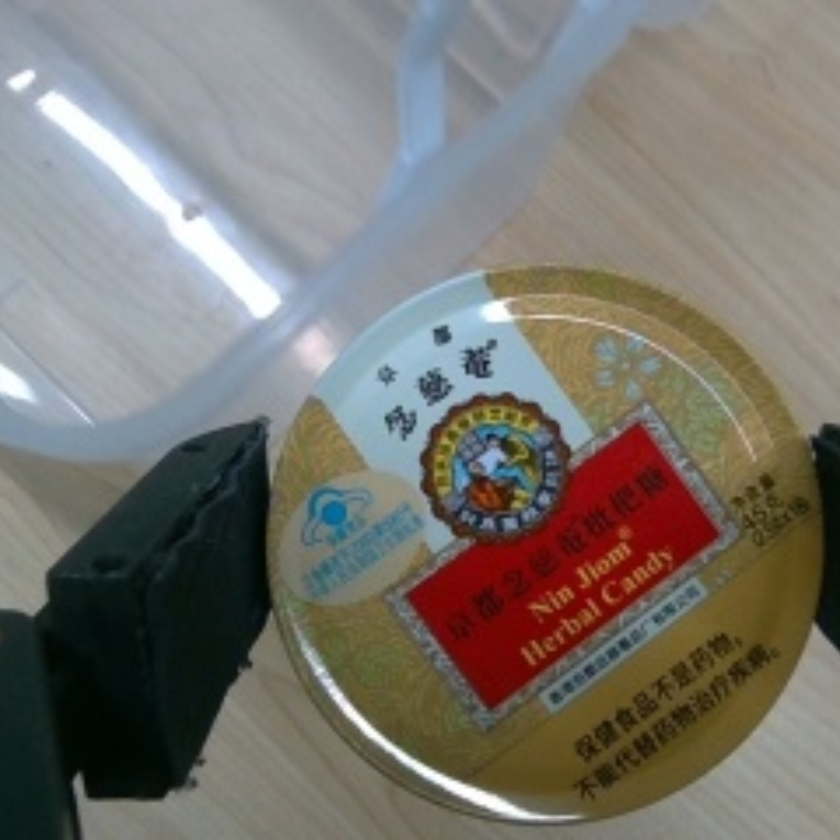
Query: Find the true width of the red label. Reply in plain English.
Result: The red label measures 0.013 metres across.
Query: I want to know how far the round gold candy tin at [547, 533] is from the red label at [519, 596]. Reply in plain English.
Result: The Euclidean distance from the round gold candy tin at [547, 533] to the red label at [519, 596] measures 0.008 metres.
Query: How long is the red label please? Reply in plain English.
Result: At full length, the red label measures close to 0.032 metres.
